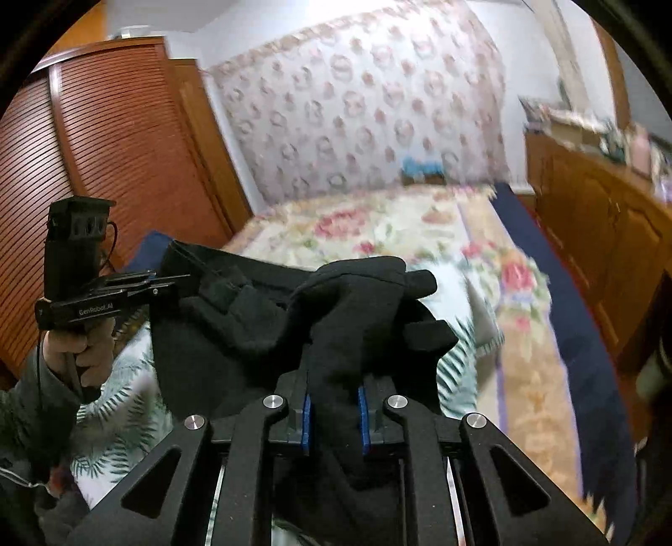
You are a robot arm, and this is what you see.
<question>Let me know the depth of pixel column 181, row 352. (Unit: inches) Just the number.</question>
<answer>7.0</answer>
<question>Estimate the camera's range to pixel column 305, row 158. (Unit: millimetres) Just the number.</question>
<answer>1873</answer>
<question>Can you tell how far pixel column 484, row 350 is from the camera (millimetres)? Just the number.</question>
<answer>377</answer>
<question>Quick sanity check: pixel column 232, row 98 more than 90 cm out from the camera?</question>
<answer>yes</answer>
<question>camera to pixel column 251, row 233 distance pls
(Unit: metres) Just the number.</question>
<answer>1.269</answer>
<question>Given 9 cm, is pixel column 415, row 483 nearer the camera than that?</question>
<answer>yes</answer>
